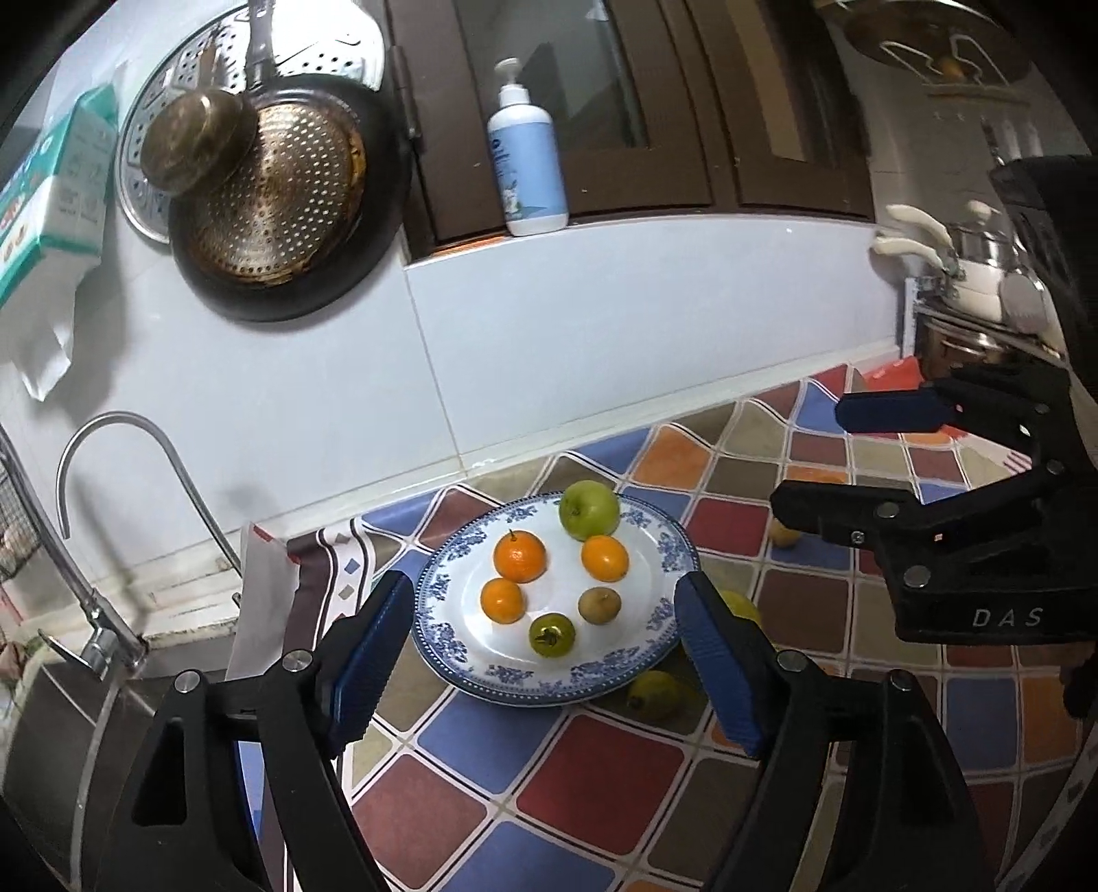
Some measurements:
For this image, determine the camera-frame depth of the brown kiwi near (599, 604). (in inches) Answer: ~10.3 in
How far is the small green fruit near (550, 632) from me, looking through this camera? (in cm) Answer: ~24.4 cm
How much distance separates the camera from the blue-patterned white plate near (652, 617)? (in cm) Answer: ~25.7 cm
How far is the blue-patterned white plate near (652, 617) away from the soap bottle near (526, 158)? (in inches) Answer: ~15.1 in
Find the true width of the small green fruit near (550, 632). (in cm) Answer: ~2.9 cm
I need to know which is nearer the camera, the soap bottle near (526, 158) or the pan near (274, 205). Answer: The pan
